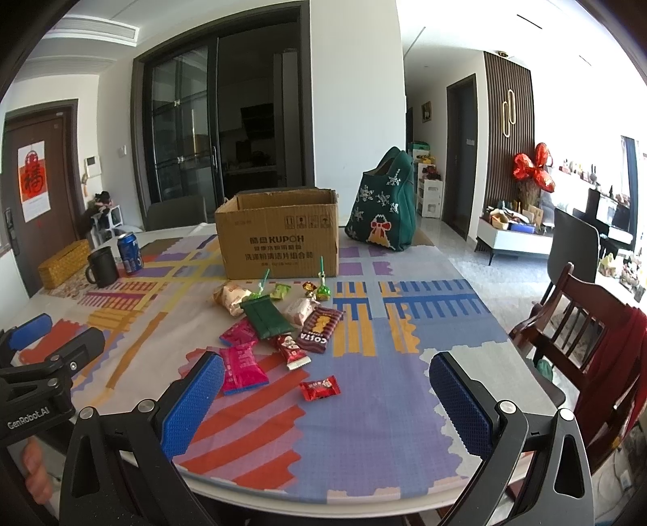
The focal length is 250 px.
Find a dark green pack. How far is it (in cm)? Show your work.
Pixel: (267, 320)
Edges: (251, 325), (278, 309)
Span in pixels = sqrt((278 - 251)**2 + (325 - 309)**2) = 31 px
True span ~ 4.6 cm
Depth = focal length * true span / span in pixels = 250 * 4.6 / 31 = 37.1 cm
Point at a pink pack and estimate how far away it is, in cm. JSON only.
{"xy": [242, 369], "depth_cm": 26.5}
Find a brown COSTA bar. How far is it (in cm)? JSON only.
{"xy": [320, 329], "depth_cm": 34.3}
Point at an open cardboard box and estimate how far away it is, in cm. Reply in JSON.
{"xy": [279, 239], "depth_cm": 44.4}
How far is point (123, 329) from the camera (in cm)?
34.1
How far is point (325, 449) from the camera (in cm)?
19.7
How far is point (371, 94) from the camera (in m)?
1.233
